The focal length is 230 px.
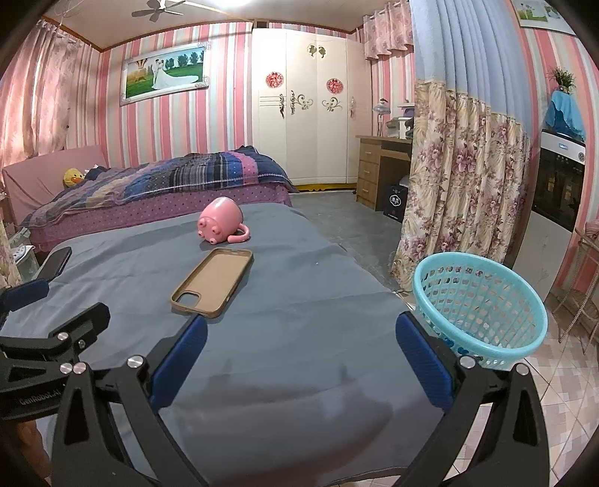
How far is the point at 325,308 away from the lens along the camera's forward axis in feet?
0.875

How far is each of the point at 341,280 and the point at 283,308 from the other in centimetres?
9.5

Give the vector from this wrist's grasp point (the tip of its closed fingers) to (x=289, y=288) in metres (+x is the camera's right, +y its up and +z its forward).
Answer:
(-0.015, -0.020, 0.173)

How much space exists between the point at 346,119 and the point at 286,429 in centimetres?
306.4

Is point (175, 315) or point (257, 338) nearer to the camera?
point (257, 338)

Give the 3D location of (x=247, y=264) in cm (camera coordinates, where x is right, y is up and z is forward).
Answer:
(-8.0, -2.8, 34.2)

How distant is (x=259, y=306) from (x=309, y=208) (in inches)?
79.75

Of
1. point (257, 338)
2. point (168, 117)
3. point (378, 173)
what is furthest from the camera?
point (168, 117)

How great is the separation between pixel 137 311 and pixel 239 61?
11.184 ft

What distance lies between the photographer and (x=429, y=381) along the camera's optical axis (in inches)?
2.71

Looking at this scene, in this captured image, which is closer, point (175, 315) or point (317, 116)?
point (175, 315)

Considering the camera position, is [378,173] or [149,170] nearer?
[149,170]

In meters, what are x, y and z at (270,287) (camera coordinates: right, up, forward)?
(-0.040, -0.055, 0.305)

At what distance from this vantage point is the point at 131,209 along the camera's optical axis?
3.546 feet

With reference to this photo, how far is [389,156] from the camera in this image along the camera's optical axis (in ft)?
6.094

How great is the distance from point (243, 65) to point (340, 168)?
2.026m

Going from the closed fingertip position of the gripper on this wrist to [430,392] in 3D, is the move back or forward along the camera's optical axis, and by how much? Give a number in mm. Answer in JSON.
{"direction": "back", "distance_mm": 63}

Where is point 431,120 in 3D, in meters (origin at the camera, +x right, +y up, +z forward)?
(0.488, 0.463, 0.660)

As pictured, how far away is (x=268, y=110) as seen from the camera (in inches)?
89.95

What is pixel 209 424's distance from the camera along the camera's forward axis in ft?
0.441

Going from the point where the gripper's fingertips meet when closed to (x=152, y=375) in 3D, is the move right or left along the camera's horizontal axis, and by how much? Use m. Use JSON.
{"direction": "left", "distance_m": 0.052}

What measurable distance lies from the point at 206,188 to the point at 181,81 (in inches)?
94.44

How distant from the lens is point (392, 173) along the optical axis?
2031 millimetres

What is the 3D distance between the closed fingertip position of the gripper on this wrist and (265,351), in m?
0.112

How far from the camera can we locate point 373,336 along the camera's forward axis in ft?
0.738

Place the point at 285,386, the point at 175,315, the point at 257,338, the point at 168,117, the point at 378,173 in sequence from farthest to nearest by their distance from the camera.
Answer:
the point at 168,117
the point at 378,173
the point at 175,315
the point at 257,338
the point at 285,386

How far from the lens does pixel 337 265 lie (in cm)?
35.3
